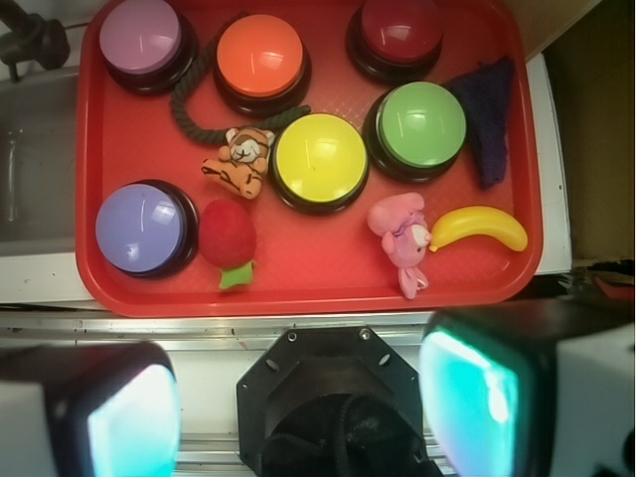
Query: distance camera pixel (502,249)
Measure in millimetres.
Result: 298 millimetres.
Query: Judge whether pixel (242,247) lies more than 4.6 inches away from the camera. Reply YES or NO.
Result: YES.
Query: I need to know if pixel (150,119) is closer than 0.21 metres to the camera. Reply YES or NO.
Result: NO.
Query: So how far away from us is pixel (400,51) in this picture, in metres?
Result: 0.274 metres.
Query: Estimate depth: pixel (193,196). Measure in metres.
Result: 0.304 metres.
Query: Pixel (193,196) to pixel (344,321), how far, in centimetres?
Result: 17.9 centimetres.
